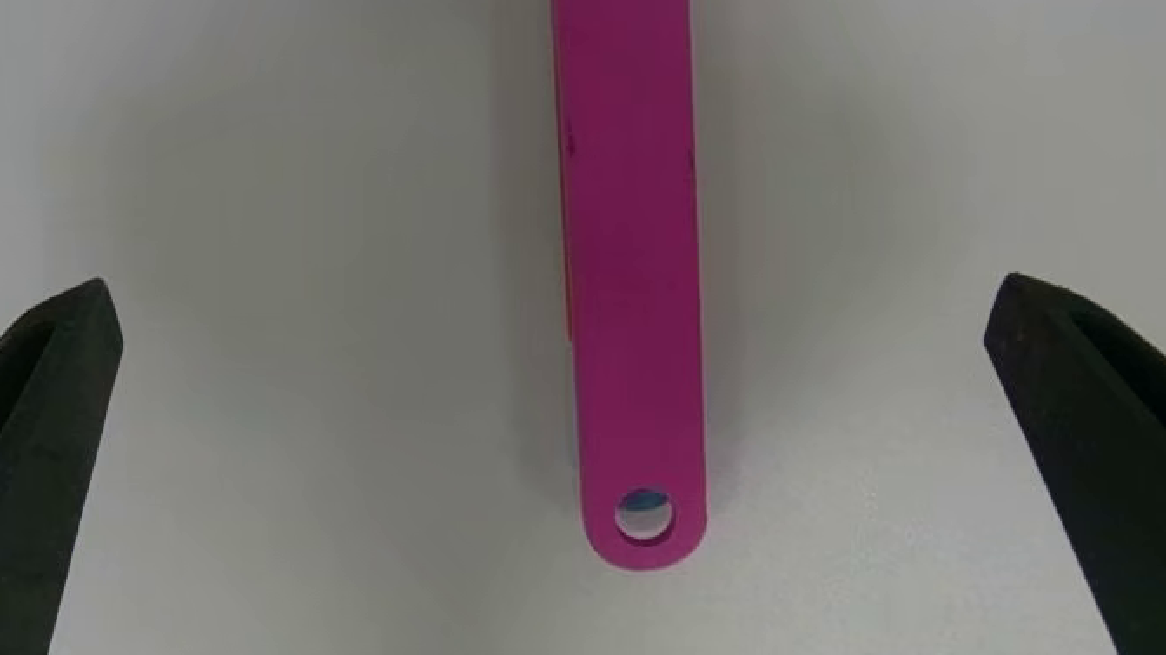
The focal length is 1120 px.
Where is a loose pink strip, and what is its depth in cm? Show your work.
Location: (626, 158)
Endpoints: (562, 157), (694, 152)
Size in the image = sqrt((694 - 562)**2 + (157 - 152)**2) = 132 px
Actual size ~ 2.0 cm
Distance = focal length * actual size / size in the image = 1120 * 2.0 / 132 = 17.0 cm
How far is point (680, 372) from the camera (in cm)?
17.4
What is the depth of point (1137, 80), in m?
0.179
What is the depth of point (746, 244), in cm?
18.5
